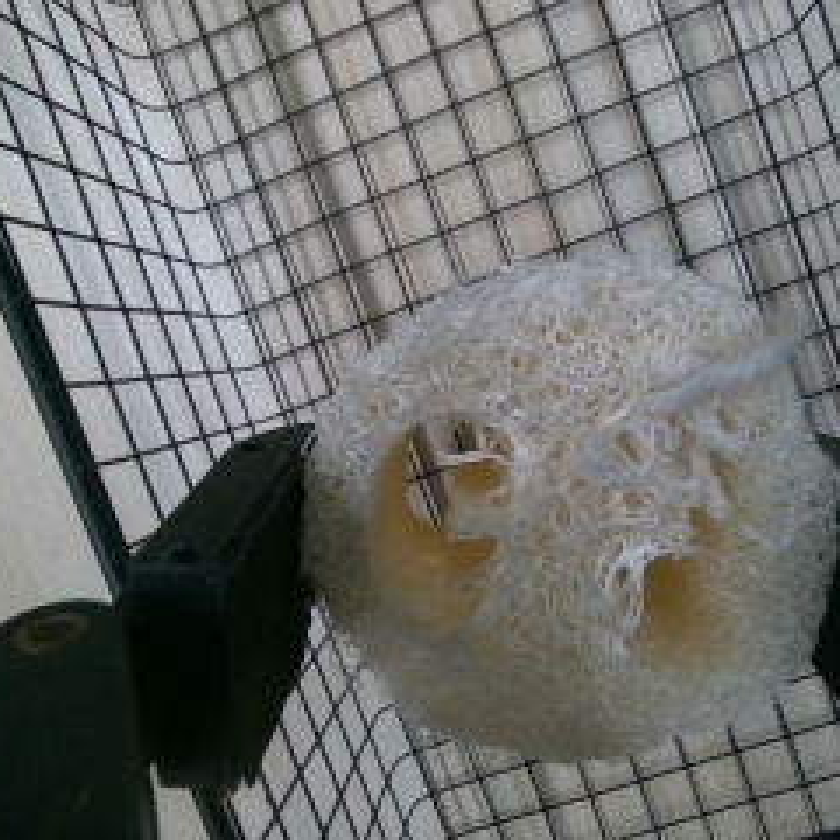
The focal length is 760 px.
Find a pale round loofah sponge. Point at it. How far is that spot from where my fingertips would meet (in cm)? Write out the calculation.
Where the fingertips would meet: pixel (531, 464), depth ≈ 11.2 cm
Pale round loofah sponge: pixel (579, 621), depth ≈ 7.3 cm
Ahead = object depth − fingertip depth = 7.3 − 11.2 = -3.9 cm
Right of the fingertips ≈ 0.1 cm
Down from the fingertips ≈ 1.3 cm
Total distance = √(ahead² + right² + down²) = √((-3.9)² + 0.1² + 1.3²) = 4.1 cm
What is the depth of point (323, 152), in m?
0.182
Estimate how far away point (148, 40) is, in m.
0.183
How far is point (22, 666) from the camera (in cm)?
5.9
